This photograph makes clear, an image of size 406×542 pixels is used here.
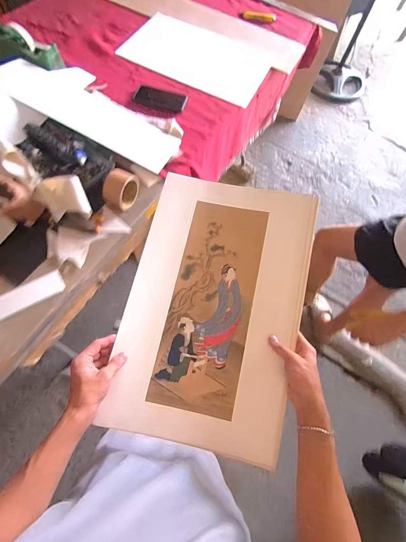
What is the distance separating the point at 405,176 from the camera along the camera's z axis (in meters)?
2.073

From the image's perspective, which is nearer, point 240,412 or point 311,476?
point 311,476

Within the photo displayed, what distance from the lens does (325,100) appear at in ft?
7.853

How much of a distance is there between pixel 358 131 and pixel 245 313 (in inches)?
94.64

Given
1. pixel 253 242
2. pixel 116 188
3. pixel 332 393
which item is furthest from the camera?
pixel 332 393

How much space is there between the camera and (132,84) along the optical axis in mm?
927

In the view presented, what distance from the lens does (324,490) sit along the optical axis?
1.231 feet

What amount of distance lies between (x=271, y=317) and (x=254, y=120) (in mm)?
996

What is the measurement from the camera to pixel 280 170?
1986 millimetres

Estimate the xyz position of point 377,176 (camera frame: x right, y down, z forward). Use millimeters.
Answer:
(1278, -687, 2050)

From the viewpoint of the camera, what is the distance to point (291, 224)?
21.85 inches

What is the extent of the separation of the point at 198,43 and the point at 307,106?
1.591m

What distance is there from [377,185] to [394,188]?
13.3 centimetres

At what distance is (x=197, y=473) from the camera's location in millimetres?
439

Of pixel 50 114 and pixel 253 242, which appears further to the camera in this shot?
pixel 50 114

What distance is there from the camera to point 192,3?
1.187 metres

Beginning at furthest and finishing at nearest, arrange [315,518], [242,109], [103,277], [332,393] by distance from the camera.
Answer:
1. [332,393]
2. [242,109]
3. [103,277]
4. [315,518]

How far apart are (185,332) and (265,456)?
0.237 metres

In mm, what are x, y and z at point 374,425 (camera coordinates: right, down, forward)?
(817, 735, 1333)

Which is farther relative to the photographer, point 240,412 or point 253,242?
point 253,242

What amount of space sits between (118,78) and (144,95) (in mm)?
131

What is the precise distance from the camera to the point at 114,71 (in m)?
0.971

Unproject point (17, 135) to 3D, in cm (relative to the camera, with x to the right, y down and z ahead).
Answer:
(-47.7, -34.9, 72.0)
